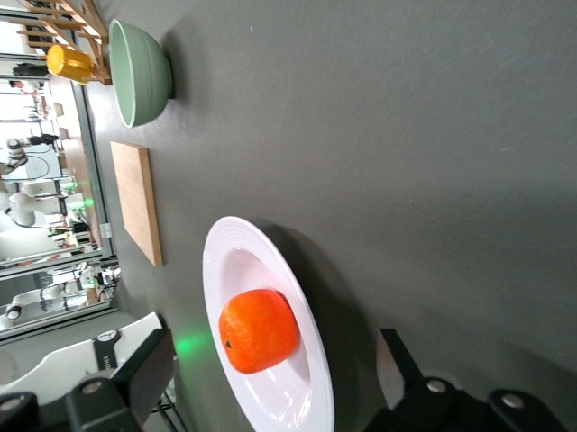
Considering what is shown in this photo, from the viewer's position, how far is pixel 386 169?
0.199m

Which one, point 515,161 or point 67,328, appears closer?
point 515,161

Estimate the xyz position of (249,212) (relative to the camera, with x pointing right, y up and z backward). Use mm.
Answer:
(-42, 4, -349)

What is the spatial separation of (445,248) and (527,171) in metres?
0.053

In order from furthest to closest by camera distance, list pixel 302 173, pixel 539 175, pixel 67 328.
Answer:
pixel 67 328 > pixel 302 173 > pixel 539 175

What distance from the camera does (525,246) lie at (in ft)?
0.477

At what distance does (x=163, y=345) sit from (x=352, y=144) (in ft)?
0.501

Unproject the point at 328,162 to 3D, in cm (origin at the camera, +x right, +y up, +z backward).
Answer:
(2.5, 3.7, -23.8)

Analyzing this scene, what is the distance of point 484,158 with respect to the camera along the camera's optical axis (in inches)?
6.02

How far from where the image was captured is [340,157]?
0.747 ft

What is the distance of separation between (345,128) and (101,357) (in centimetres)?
75.5

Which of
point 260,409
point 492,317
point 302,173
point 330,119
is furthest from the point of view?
point 260,409

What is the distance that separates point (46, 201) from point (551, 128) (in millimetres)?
2723

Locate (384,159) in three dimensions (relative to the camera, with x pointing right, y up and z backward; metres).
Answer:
(0.053, 0.033, -0.199)

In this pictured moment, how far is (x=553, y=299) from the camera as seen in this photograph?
0.461 feet

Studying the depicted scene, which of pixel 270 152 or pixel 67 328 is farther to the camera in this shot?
pixel 67 328

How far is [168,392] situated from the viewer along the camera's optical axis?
2.810ft

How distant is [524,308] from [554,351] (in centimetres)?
1.9

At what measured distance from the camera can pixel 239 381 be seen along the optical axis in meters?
0.371

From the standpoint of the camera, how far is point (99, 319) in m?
1.298

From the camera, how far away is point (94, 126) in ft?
3.883

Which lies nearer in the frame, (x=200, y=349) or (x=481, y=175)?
(x=481, y=175)

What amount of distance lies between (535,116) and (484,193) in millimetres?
37
